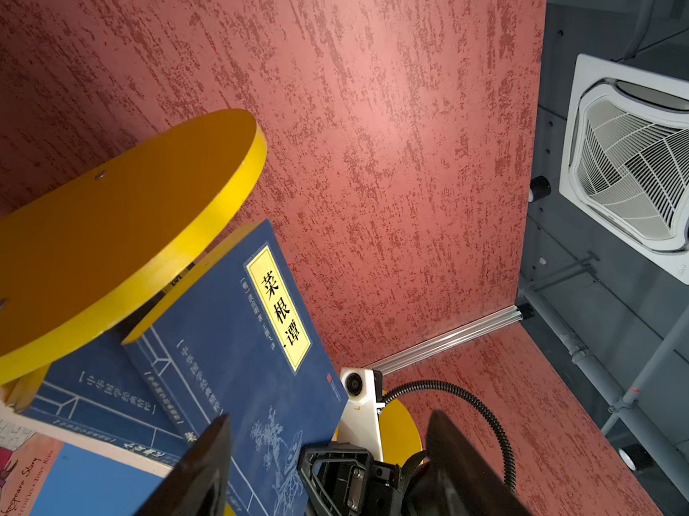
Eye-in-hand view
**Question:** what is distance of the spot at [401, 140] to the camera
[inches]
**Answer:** 20.8

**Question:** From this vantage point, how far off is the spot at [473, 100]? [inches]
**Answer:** 20.3

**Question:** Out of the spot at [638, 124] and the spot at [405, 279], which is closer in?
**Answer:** spot at [405, 279]

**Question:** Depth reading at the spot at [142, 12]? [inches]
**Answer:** 13.9

